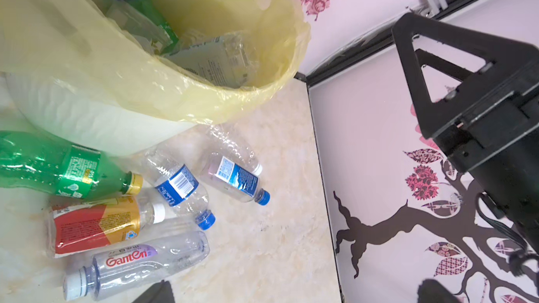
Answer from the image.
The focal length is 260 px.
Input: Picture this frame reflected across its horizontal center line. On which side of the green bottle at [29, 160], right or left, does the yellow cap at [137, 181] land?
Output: right
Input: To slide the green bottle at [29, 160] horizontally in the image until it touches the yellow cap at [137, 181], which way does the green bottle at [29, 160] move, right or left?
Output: right
